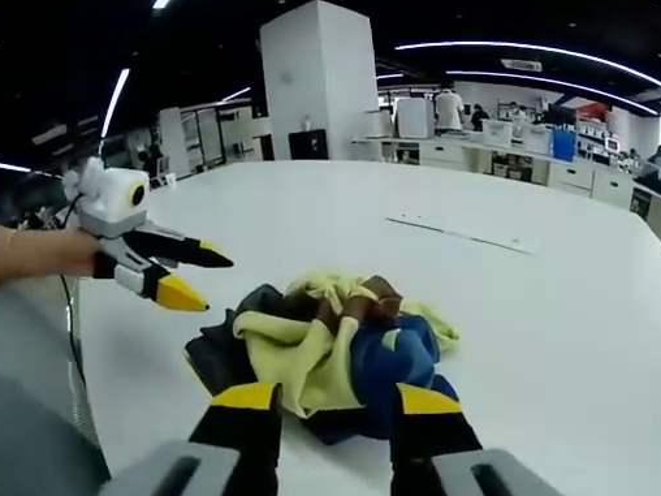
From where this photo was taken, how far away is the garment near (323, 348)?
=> 17.2 centimeters
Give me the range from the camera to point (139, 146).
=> 490.2 centimeters
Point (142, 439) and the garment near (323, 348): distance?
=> 18.2 centimeters
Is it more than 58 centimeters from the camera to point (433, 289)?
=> nope
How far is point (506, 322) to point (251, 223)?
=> 52.4 centimeters
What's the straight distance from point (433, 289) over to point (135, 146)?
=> 687.5 centimeters
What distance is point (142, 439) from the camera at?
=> 14.7 centimeters
